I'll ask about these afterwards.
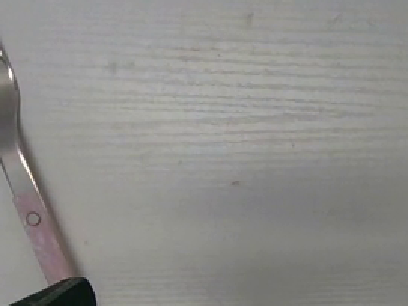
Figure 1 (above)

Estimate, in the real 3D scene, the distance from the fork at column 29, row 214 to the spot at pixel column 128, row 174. 48 millimetres
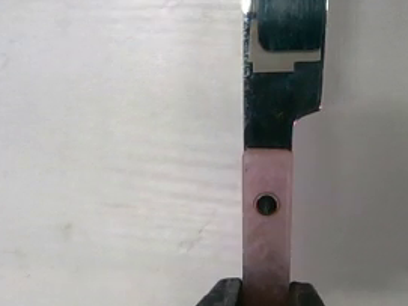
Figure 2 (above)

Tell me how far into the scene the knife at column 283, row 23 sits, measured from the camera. 126 millimetres
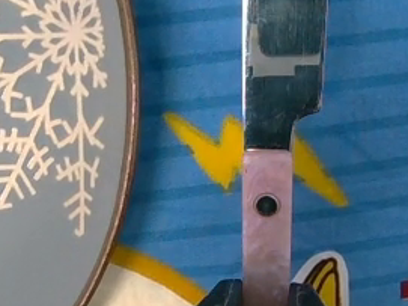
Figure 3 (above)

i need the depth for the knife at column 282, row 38 127 millimetres
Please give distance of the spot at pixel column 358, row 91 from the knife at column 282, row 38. 41 millimetres
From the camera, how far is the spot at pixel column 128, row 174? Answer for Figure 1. 278 millimetres
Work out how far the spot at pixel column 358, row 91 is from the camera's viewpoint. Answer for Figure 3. 159 millimetres
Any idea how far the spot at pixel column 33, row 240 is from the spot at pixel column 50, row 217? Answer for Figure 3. 8 millimetres
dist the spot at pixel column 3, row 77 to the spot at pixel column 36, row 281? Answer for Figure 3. 52 millimetres
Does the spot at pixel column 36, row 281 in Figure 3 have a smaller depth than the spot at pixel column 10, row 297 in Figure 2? yes
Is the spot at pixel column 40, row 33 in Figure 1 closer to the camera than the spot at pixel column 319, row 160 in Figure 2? no
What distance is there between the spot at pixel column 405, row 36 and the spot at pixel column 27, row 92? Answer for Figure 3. 99 millimetres
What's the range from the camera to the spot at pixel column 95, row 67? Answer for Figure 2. 168 millimetres
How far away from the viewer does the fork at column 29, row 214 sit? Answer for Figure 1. 279 millimetres
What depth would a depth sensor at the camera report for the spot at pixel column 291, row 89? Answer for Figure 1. 268 millimetres
